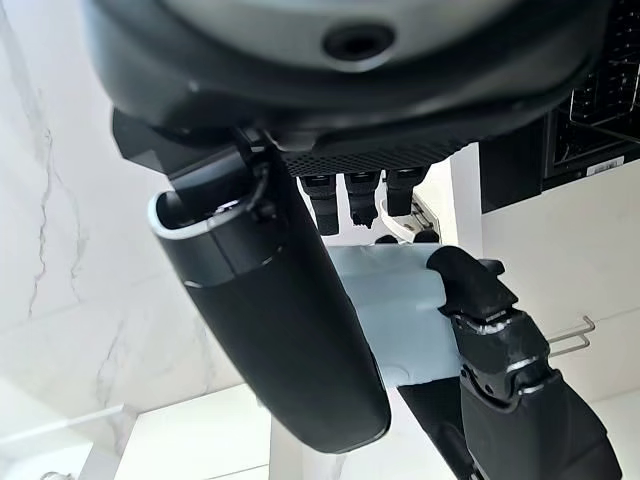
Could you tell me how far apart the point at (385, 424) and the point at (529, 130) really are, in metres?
approx. 0.471 metres
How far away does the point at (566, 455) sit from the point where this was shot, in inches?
approx. 5.3 inches
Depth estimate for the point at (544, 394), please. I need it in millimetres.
approx. 122 millimetres
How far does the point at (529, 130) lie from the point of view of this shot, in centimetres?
approx. 41.9 centimetres
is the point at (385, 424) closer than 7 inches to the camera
yep
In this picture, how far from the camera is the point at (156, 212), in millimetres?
approx. 66 millimetres
